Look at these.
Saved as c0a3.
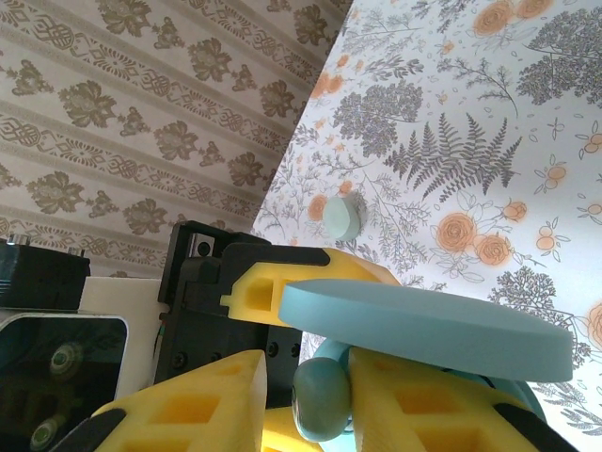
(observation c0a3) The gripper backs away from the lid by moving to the left.
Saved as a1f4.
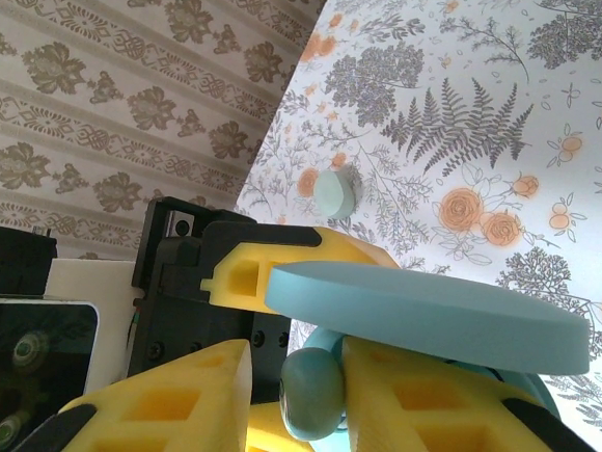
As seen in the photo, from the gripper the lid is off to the right.
